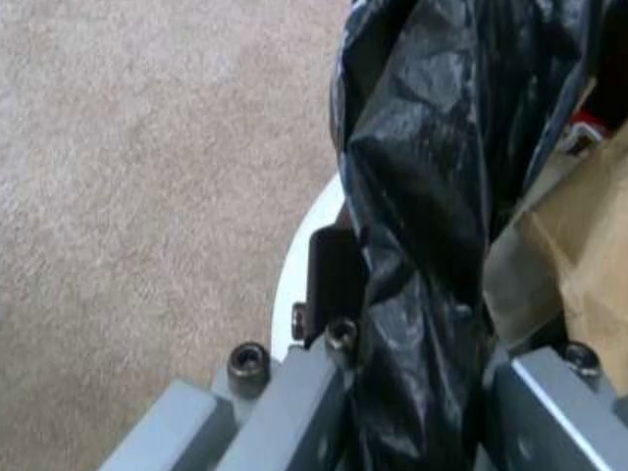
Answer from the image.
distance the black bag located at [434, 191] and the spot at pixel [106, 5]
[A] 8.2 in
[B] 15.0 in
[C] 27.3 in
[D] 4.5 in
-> [C]
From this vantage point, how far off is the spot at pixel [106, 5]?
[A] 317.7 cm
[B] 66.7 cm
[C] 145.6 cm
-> [B]
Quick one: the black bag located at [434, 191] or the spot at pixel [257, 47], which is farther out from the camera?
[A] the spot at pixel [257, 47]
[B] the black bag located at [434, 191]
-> [A]
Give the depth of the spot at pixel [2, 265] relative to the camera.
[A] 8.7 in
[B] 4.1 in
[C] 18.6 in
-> [C]
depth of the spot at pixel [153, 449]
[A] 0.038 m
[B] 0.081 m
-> [B]
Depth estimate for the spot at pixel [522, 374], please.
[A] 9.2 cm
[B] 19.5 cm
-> [A]
